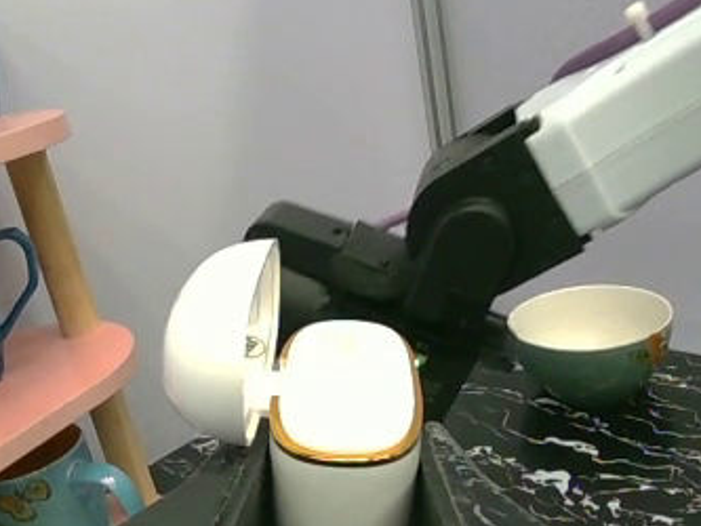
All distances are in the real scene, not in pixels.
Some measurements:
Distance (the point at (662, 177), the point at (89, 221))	54.7 centimeters
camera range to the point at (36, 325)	67.0 centimeters
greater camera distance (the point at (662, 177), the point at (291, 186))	the point at (291, 186)
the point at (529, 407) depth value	78.9 centimeters
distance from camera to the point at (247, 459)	11.7 centimeters
